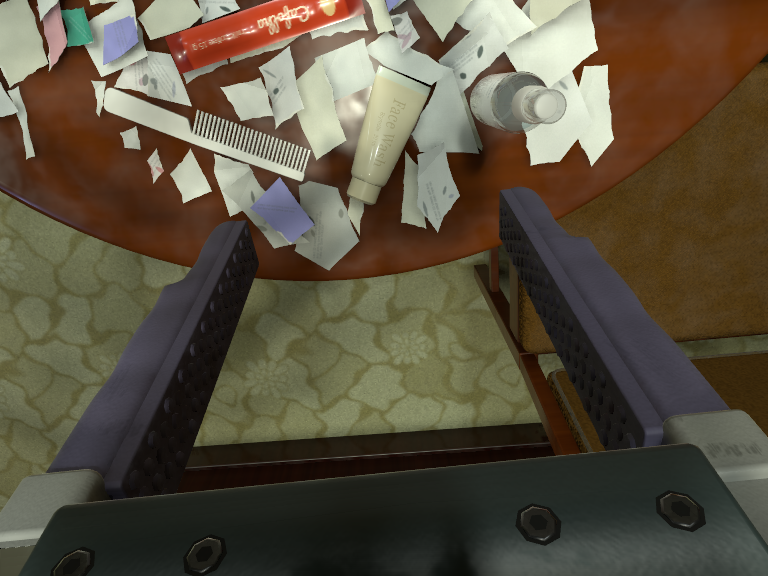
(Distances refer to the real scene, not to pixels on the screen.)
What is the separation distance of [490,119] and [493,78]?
0.034 meters

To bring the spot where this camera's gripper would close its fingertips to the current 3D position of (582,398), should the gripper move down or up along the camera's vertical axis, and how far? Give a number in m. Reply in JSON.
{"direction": "down", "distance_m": 0.042}

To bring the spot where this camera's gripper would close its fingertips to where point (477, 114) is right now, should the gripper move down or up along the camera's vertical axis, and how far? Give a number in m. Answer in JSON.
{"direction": "up", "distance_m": 0.111}

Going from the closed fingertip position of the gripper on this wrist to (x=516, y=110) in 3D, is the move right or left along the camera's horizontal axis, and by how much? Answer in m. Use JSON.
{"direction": "right", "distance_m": 0.080}

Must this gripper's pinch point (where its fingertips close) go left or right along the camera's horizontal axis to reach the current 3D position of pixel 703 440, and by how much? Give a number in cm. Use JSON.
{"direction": "right", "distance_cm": 4.8}

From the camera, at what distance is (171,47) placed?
385 millimetres

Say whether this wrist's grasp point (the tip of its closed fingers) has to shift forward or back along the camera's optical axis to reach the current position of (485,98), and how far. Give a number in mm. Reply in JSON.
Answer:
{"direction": "forward", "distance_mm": 174}

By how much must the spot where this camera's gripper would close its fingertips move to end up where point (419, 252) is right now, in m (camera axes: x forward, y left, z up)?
(0.283, -0.034, 0.012)

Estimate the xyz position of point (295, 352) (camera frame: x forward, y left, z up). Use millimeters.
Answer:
(1346, 235, -171)

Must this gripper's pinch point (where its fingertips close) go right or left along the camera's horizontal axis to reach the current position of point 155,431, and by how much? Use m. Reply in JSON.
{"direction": "left", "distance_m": 0.039}

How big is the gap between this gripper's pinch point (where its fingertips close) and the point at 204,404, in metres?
0.080

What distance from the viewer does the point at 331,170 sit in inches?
16.65

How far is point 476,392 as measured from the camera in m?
1.396

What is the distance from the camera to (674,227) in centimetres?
73.7

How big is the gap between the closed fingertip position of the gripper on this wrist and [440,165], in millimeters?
269

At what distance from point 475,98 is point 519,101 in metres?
0.094

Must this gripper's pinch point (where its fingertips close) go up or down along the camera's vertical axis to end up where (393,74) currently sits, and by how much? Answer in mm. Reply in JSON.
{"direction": "up", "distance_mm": 145}

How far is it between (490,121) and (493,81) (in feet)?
0.084

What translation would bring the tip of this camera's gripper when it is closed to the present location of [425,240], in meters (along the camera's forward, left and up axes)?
(0.279, -0.039, 0.022)

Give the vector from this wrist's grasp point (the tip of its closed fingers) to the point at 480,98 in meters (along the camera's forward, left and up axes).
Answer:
(0.191, -0.071, 0.114)
